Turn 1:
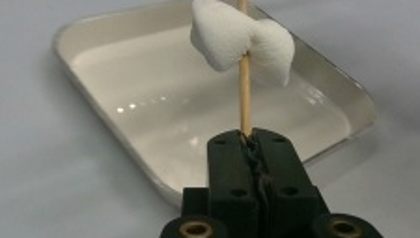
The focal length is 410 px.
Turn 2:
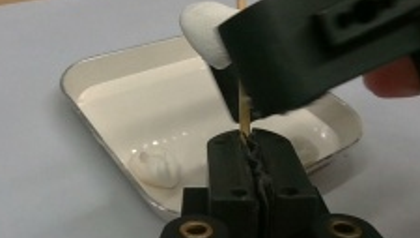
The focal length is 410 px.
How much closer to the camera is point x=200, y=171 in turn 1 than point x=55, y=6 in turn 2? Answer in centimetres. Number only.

16.8

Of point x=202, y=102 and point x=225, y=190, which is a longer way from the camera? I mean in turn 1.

point x=202, y=102

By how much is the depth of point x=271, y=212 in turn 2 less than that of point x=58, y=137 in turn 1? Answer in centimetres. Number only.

12.4

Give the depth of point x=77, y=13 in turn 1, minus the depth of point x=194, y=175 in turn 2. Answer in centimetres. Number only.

6.0

